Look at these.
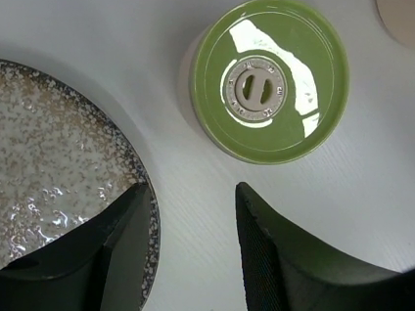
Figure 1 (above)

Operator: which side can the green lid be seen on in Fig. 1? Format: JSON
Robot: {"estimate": "right"}
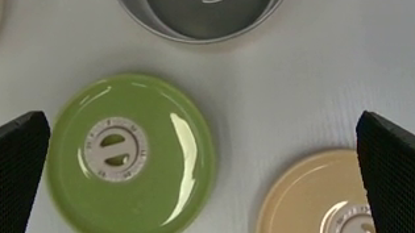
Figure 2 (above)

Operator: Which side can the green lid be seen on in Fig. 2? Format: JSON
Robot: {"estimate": "left"}
